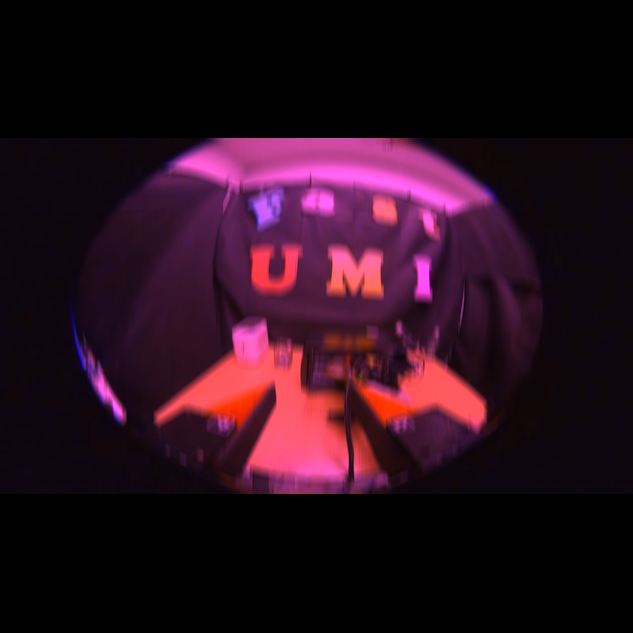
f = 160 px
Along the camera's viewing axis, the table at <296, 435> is 0.281 metres out.
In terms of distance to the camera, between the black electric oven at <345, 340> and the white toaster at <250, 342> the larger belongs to the white toaster.
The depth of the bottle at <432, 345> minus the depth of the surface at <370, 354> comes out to 0.122 metres.
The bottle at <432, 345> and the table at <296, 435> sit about 0.650 metres from each other.
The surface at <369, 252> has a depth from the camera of 0.777 metres.
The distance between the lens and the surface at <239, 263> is 0.773 metres.
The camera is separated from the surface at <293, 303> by 0.816 metres.
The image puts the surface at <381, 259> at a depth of 0.781 metres.
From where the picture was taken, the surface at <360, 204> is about 0.707 metres away.
